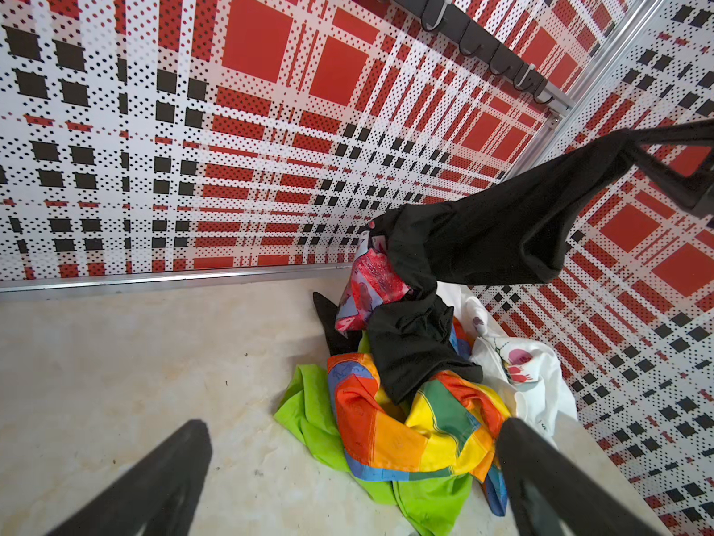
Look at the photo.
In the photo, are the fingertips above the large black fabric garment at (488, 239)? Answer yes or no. No.
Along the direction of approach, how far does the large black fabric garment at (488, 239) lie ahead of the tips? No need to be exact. I'd say 27 cm.
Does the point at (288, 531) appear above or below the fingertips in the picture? In the picture, the point at (288, 531) is below the fingertips.
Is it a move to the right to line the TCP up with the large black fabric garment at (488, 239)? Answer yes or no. Yes.
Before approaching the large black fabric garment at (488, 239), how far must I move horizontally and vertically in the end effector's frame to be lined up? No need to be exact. It's 17 cm to the right and 5 cm down in the gripper's frame.
